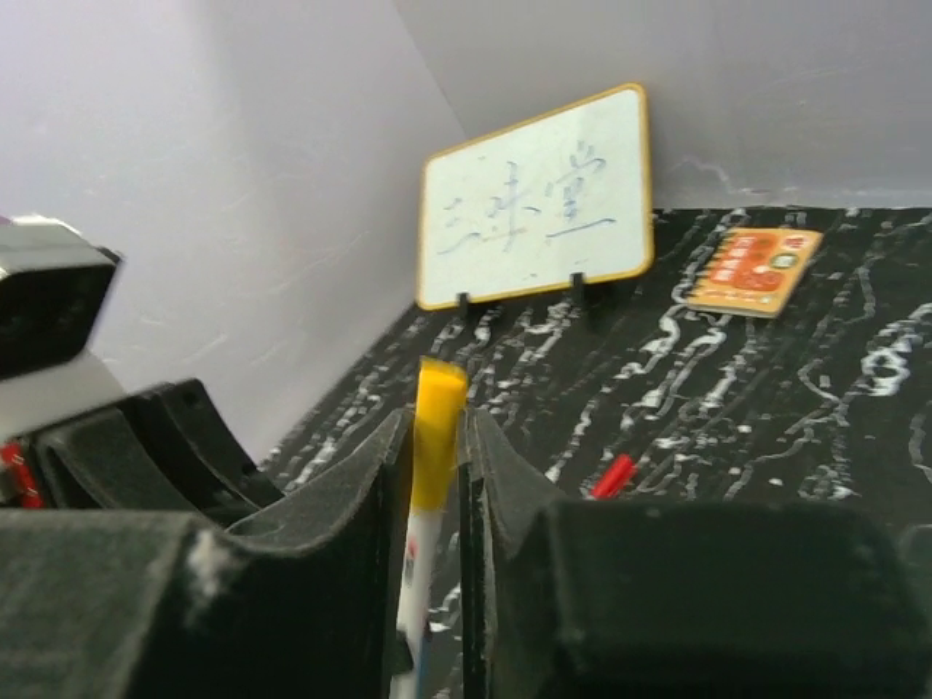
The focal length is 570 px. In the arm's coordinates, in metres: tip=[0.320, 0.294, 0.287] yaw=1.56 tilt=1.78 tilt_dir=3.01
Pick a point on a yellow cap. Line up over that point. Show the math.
Yellow cap: pixel (444, 382)
Spot straight below the gripper: (435, 419)
Offset right in the image ≈ 0.007 m
Offset up in the image ≈ 0.003 m
Image right, in the arm's axes = (cos(yaw), sin(yaw)) = (cos(1.56), sin(1.56)) = (0.011, 1.000)
Image up, in the arm's axes = (-sin(yaw), cos(yaw)) = (-1.000, 0.011)
Move = offset right * image right + offset up * image up = 0.007 * (0.011, 1.000) + 0.003 * (-1.000, 0.011) = (-0.003, 0.007) m
New position = tip + move = (0.320, 0.294) + (-0.003, 0.007) = (0.317, 0.301) m
Length of the move = sqrt((-0.003)^2 + 0.007^2) = 0.008 m
Already lined up (within 0.02 m)? 0.008 < 0.02, so yes
